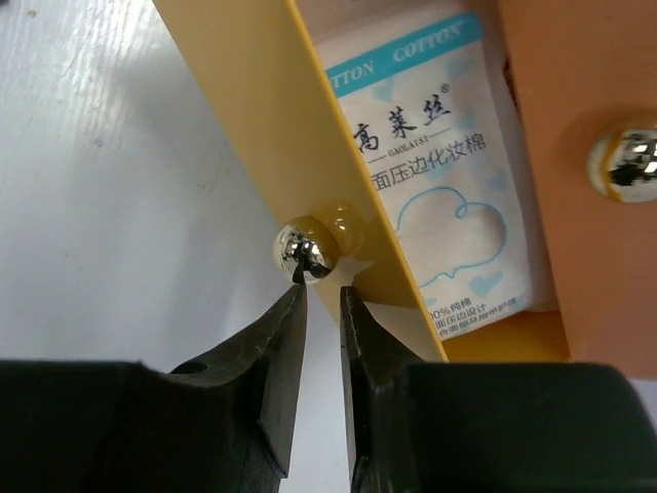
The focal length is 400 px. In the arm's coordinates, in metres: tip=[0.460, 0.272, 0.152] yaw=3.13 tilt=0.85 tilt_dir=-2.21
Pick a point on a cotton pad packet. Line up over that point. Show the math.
Cotton pad packet: pixel (431, 205)
Where the gripper would land: (214, 236)
Offset right in the image ≈ 0.040 m
Offset up in the image ≈ 0.031 m
Image right, in the arm's axes = (cos(yaw), sin(yaw)) = (cos(3.13), sin(3.13)) = (-1.000, 0.012)
Image up, in the arm's axes = (-sin(yaw), cos(yaw)) = (-0.012, -1.000)
Move = offset right × image right + offset up × image up = 0.040 × (-1.000, 0.012) + 0.031 × (-0.012, -1.000) = (-0.040, -0.031) m
Target = tip + move = (0.460, 0.272) + (-0.040, -0.031) = (0.420, 0.241) m
Length of the move = √((-0.040)² + (-0.031)²) = 0.051 m
Lined up before the move (within 0.02 m)? 0.051 ≥ 0.02, so no
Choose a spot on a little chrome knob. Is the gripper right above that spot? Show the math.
Little chrome knob: pixel (303, 254)
Where the gripper would land: (214, 236)
Offset right in the image ≈ -0.011 m (as if seen from straight overhead; perspective puts the point's pixel right of the landing spot)
Offset up in the image ≈ 0.019 m (as if seen from straight overhead; perspective puts the point's pixel below the landing spot)
Image right, in the arm's axes = (cos(yaw), sin(yaw)) = (cos(3.13), sin(3.13)) = (-1.000, 0.012)
Image up, in the arm's axes = (-sin(yaw), cos(yaw)) = (-0.012, -1.000)
Move = offset right × image right + offset up × image up = -0.011 × (-1.000, 0.012) + 0.019 × (-0.012, -1.000) = (0.011, -0.019) m
Target = tip + move = (0.460, 0.272) + (0.011, -0.019) = (0.471, 0.253) m
Length of the move = √(0.011² + (-0.019)²) = 0.022 m
Lined up (within 0.02 m)? 0.022 ≥ 0.02, so no
